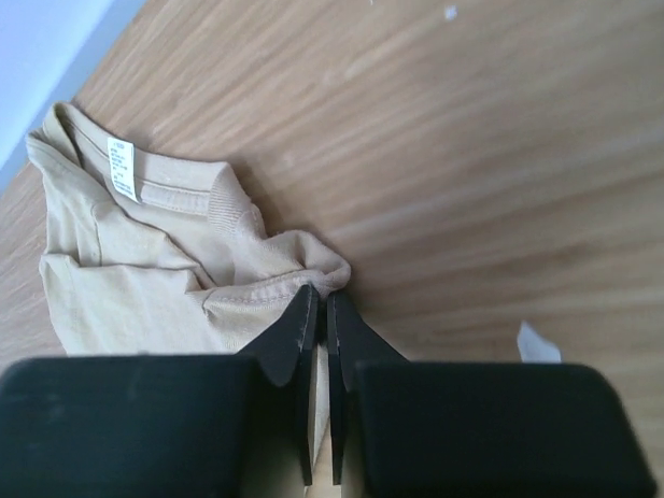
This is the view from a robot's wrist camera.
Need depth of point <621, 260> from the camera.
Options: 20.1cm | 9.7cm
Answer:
9.7cm
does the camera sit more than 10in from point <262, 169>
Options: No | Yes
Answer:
No
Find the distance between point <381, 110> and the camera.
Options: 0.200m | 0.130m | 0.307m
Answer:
0.130m
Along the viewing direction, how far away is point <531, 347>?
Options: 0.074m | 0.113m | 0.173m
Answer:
0.113m
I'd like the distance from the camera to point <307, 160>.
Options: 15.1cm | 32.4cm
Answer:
15.1cm
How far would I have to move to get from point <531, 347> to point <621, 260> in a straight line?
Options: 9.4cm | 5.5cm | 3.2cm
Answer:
3.2cm
